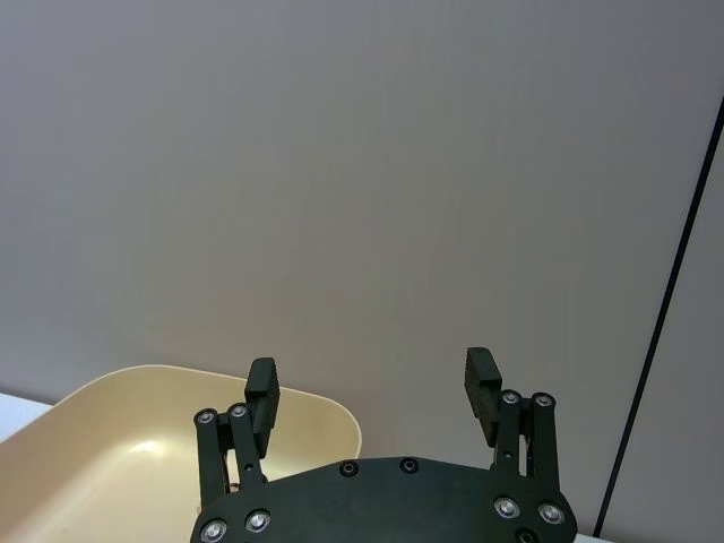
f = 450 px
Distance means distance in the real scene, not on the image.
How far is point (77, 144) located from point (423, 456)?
Roughly 14.3 in.

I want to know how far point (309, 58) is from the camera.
Roughly 10.2 in.

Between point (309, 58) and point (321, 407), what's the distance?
Roughly 10.1 in.

